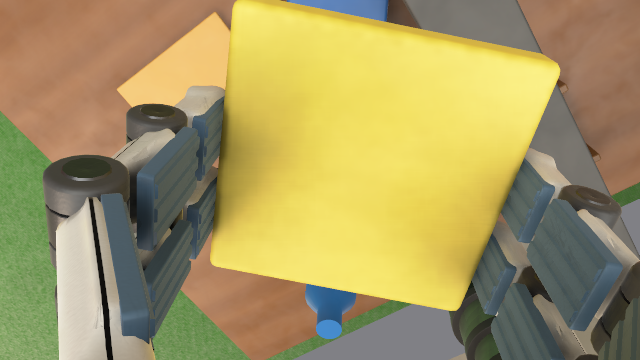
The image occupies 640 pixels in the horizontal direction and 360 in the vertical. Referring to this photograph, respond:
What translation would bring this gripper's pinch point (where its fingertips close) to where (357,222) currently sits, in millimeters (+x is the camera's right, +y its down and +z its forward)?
(0, 7, 2)

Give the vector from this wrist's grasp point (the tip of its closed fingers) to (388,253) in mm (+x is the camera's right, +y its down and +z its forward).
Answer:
(11, 18, 6)

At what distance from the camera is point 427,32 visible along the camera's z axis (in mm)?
130

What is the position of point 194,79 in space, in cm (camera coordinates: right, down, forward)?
(-13.0, -10.4, 48.6)

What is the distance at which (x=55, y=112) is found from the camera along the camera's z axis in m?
0.516

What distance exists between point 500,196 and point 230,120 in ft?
0.276

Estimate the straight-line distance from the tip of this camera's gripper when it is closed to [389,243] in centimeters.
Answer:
1.8

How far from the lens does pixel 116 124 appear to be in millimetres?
518

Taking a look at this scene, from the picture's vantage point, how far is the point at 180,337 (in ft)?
5.714

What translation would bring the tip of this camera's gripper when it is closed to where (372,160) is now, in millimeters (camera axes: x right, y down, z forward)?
(4, -13, -9)

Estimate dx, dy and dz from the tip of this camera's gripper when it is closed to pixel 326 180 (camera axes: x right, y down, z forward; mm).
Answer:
(-10, -7, -5)

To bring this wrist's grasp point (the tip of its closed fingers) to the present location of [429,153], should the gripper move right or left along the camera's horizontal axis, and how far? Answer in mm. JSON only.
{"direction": "right", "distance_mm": 20}

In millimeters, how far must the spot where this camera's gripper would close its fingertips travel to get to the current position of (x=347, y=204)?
3

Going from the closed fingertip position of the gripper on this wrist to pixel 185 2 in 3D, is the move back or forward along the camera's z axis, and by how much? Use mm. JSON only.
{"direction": "forward", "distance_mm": 308}

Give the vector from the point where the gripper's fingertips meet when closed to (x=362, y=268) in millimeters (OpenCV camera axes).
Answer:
(3, 23, 10)

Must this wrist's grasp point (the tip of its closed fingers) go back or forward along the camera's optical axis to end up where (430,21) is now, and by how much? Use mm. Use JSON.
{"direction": "forward", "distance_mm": 161}

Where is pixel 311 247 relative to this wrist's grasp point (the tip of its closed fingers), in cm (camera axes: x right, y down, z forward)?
(-1.5, 1.6, 0.7)

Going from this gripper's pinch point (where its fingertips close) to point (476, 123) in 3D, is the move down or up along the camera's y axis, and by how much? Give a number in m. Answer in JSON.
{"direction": "up", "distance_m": 0.023}

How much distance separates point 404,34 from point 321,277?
0.084 meters

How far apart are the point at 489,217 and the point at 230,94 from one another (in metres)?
0.087
